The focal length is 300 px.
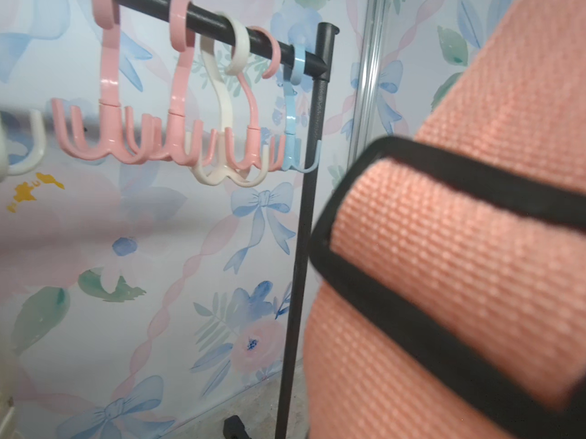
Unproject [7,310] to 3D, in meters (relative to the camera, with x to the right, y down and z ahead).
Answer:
(-0.337, 0.104, 0.410)

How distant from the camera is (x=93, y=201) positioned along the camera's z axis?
0.441 m

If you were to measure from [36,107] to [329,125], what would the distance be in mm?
472

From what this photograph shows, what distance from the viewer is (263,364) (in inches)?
27.81

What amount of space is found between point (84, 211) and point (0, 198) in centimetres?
7.5

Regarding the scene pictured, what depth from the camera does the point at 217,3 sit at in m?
0.487

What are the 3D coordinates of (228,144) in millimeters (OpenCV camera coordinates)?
(-52, -58, 269)

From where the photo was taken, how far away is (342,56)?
65.5 centimetres

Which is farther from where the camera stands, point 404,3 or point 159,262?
point 404,3

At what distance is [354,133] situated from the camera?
720 millimetres

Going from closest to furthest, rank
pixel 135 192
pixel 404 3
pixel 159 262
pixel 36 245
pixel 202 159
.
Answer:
1. pixel 202 159
2. pixel 36 245
3. pixel 135 192
4. pixel 159 262
5. pixel 404 3

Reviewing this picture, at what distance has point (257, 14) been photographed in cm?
52.6

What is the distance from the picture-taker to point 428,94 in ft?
1.964

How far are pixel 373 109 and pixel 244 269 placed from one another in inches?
17.59

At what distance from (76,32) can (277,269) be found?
0.463 m

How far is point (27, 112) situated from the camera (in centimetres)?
38.7

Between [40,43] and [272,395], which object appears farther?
[272,395]

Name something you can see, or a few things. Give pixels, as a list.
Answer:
- black buckle [507,297]
